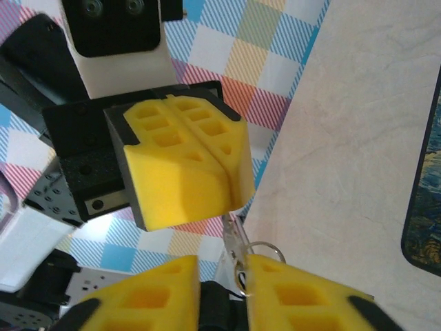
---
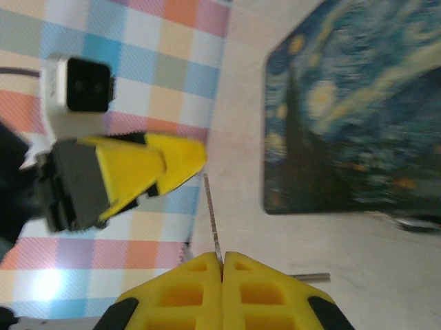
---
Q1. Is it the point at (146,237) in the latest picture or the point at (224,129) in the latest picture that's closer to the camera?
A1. the point at (224,129) in the latest picture

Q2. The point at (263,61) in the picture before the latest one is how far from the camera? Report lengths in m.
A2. 0.649 meters

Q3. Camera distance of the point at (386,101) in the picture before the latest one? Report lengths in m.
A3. 0.354 meters

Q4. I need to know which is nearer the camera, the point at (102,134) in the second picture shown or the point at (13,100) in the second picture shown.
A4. the point at (102,134) in the second picture shown

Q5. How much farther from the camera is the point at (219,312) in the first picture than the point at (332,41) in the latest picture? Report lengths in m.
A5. 0.238 meters

